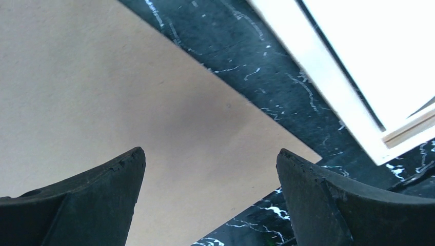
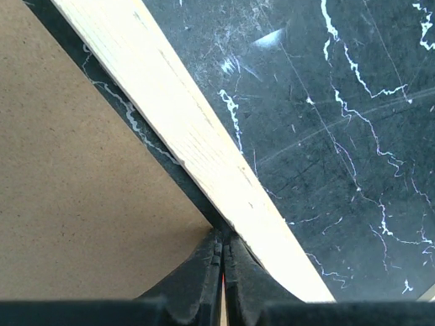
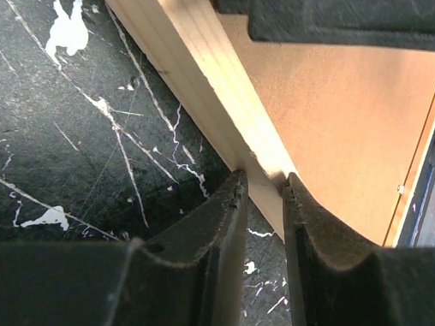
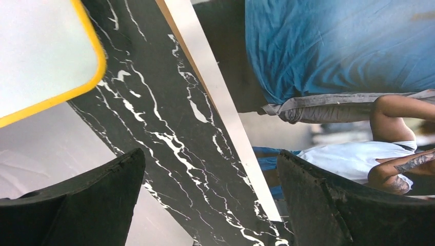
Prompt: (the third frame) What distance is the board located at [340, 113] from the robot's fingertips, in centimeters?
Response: 8.4

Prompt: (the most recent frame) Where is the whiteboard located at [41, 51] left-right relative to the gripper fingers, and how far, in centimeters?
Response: left by 11.2

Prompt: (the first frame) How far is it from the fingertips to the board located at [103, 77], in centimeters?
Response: 9.3

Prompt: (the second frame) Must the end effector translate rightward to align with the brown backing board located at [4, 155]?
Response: no

